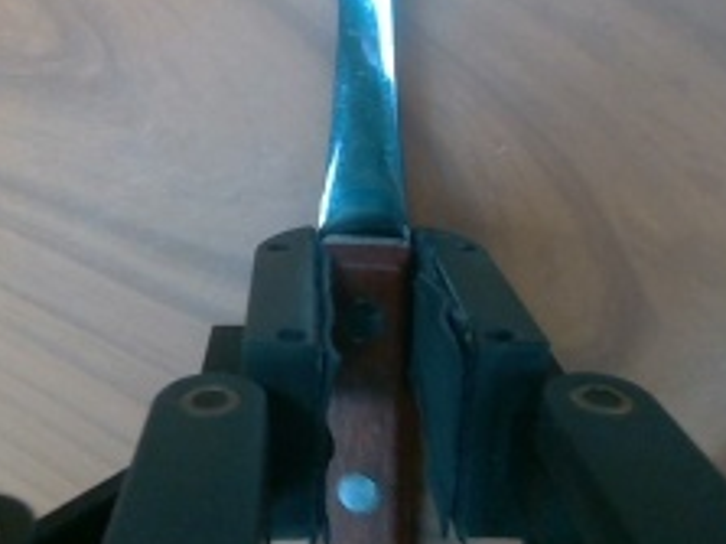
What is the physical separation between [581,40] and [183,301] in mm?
76

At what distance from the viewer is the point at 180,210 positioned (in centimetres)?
11.9

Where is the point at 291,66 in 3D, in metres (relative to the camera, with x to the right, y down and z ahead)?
(-0.011, -0.032, 0.109)

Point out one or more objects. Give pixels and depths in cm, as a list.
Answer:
- handle [366,392]: 9.2 cm

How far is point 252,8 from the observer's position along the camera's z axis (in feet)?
0.35

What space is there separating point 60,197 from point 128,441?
4.8 cm

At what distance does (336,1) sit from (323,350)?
52 mm

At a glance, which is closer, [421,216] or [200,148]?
[421,216]

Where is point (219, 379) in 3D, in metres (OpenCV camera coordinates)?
(-0.015, 0.011, 0.072)

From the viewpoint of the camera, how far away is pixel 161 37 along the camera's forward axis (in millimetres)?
112

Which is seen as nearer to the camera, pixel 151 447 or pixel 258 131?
pixel 151 447

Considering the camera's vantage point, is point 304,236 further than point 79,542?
Yes

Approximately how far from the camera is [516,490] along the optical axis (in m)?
0.08

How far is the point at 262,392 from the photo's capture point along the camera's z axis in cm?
7.1

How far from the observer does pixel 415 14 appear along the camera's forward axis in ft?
0.32

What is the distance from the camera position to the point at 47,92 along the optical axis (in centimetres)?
11.8

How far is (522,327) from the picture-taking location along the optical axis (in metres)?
0.08
